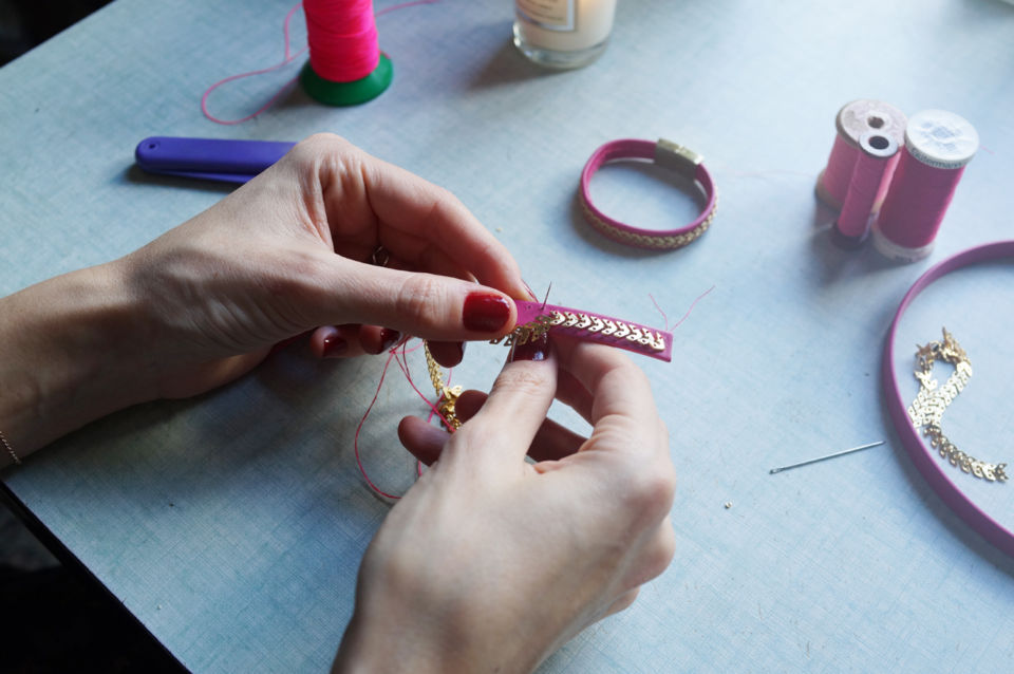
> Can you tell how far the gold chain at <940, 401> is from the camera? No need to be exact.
about 0.51 meters
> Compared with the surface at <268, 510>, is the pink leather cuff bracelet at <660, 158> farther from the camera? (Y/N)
Y
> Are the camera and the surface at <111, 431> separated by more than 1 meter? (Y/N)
N
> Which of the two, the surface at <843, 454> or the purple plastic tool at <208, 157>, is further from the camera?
the purple plastic tool at <208, 157>
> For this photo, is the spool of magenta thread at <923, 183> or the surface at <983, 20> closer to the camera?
the spool of magenta thread at <923, 183>
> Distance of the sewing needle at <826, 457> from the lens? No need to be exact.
about 0.49 meters
